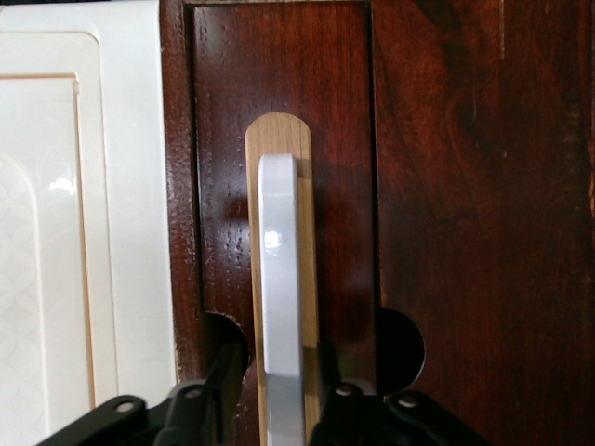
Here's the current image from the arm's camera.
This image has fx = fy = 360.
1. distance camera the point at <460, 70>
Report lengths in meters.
0.157
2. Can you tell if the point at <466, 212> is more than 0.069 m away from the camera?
Yes
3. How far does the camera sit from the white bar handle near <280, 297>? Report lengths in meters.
0.134
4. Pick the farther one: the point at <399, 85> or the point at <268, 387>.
point at <399, 85>
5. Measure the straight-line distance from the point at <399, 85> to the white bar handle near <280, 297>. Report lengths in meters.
0.105
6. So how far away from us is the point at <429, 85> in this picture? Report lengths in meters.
0.157
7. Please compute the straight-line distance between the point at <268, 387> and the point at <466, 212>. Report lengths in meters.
0.113
